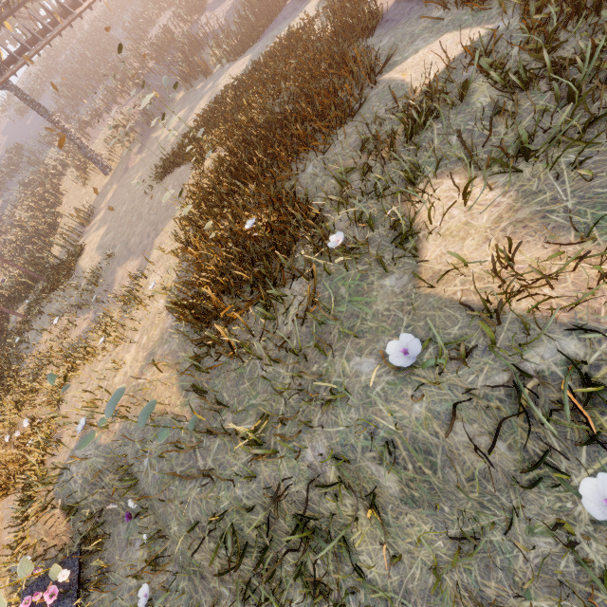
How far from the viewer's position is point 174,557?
4125 millimetres

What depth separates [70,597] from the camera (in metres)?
4.62

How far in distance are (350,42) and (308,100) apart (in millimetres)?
2502

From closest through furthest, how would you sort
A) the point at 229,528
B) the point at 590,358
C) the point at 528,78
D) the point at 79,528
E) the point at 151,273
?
the point at 590,358 < the point at 229,528 < the point at 528,78 < the point at 79,528 < the point at 151,273

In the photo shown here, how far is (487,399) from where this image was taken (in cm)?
219

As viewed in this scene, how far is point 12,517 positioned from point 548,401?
8.71 meters

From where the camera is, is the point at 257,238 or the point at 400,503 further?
the point at 257,238

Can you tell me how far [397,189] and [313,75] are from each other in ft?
17.0

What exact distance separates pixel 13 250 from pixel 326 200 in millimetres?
35321

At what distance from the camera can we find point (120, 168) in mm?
20625

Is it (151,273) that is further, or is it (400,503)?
(151,273)

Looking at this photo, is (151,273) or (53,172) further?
(53,172)

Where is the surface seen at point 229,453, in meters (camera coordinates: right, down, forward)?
(-0.76, 1.55, 3.12)

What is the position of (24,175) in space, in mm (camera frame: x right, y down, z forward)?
(-33131, -15131, 36000)

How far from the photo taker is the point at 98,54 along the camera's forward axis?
37531 mm

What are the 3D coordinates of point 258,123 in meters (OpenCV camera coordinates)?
(-1.10, -4.39, 7.41)

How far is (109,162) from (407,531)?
2795cm

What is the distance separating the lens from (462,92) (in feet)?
11.9

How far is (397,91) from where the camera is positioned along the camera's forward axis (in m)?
4.82

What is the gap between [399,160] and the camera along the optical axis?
3.77 meters

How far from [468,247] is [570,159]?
107cm

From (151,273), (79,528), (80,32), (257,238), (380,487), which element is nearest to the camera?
(380,487)

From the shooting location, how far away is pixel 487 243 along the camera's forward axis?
104 inches
